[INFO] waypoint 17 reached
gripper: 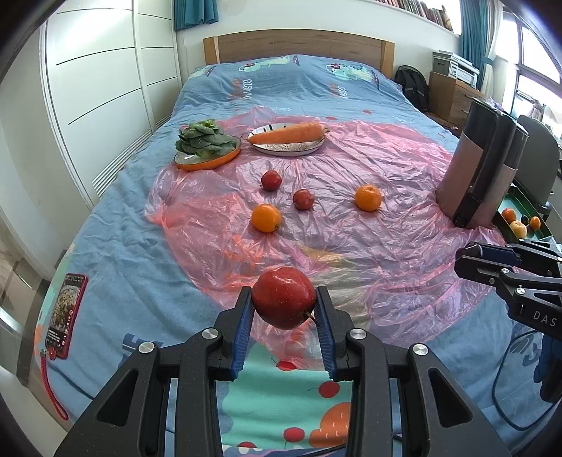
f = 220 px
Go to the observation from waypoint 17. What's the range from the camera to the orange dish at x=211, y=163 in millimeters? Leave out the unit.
428
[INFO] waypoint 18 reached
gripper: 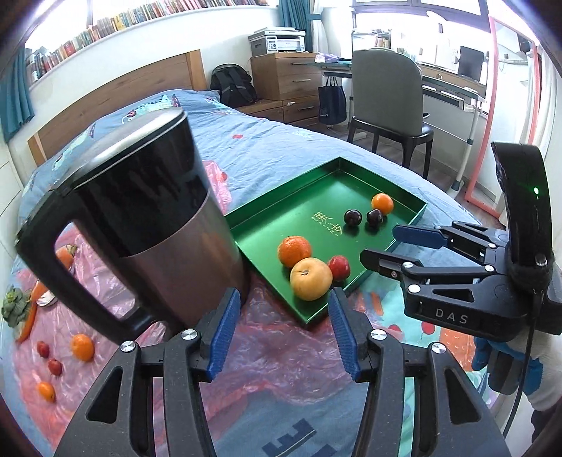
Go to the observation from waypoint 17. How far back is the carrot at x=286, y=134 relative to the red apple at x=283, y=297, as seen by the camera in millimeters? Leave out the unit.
365
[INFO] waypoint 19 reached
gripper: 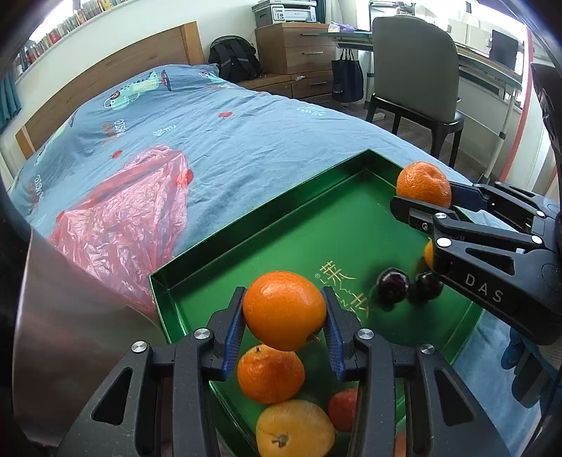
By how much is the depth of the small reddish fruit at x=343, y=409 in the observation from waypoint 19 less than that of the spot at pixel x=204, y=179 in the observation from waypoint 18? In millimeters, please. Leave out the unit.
75
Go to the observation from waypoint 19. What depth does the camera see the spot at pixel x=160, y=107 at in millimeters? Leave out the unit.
742
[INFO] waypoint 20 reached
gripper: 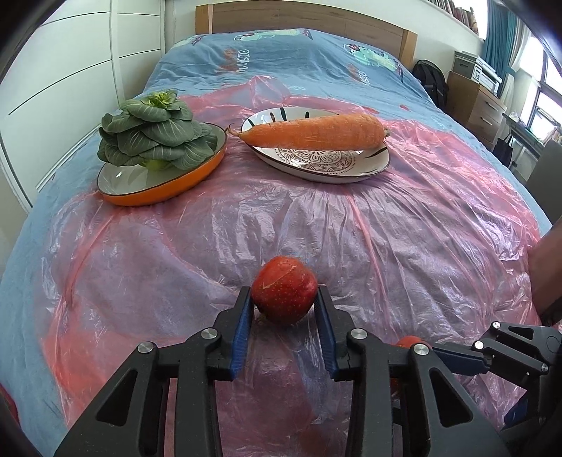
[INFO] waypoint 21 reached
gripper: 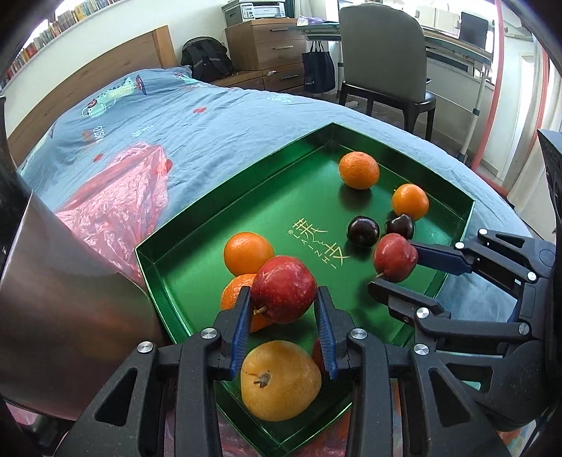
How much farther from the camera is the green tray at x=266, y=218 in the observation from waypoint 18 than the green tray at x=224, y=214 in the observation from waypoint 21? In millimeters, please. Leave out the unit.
147
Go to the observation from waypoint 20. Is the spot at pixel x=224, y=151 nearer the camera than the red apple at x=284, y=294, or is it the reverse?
red apple at x=284, y=294
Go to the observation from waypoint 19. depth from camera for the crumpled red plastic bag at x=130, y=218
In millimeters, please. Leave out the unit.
260
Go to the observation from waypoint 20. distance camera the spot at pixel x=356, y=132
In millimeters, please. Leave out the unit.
224
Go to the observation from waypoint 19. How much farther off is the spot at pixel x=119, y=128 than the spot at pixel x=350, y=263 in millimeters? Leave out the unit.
462
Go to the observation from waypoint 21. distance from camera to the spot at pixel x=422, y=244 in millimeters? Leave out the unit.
134
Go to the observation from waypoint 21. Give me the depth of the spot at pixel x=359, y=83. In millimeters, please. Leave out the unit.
780
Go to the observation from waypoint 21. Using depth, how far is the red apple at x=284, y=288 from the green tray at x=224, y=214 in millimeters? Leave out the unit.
153
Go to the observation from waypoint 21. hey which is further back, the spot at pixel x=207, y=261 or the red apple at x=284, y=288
spot at pixel x=207, y=261
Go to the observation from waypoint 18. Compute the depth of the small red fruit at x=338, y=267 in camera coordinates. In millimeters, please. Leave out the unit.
263
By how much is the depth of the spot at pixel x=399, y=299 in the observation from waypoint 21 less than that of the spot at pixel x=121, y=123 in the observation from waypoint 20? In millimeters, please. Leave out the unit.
34
